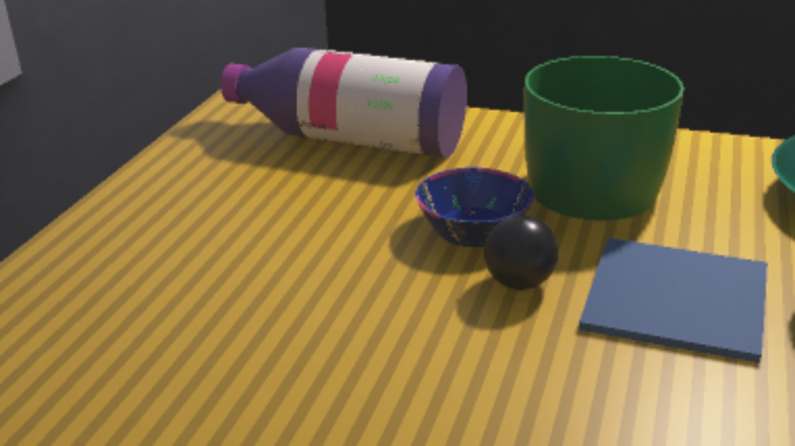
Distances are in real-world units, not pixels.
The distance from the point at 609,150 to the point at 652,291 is 99 millimeters.
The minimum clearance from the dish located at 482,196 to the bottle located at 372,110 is 46 millimeters.
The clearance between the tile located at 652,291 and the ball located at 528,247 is 23 millimeters.
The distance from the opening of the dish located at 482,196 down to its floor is 23 millimeters.
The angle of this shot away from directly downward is 60°.
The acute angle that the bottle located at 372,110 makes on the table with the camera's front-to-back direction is 68°.
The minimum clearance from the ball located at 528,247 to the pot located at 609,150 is 63 millimeters.
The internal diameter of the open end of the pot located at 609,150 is 97 millimeters.
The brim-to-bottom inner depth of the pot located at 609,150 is 75 millimeters.
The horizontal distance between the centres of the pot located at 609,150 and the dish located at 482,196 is 99 millimeters.
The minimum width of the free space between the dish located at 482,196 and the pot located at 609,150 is 14 millimeters.
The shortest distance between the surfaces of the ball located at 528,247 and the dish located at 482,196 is 12 millimeters.
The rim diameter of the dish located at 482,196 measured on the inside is 71 millimeters.
